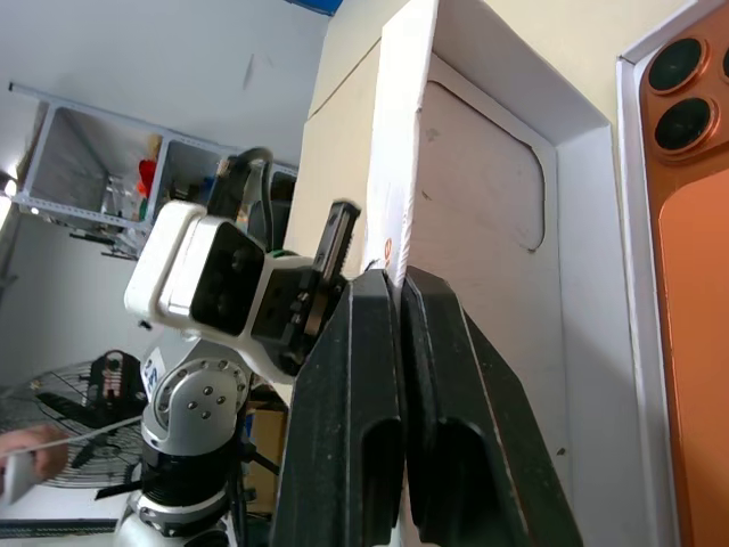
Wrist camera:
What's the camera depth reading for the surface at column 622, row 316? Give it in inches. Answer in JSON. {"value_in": 5.8}
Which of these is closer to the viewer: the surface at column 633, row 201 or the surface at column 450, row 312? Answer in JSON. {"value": "surface at column 450, row 312"}
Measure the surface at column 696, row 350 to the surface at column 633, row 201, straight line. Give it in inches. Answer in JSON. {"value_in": 2.2}
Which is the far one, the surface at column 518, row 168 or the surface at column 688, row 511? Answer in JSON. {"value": "surface at column 518, row 168"}
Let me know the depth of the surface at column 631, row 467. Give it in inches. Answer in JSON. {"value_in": 5.6}
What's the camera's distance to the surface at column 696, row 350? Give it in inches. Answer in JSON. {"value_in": 5.1}
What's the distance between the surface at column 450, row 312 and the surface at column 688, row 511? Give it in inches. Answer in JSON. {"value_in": 4.5}
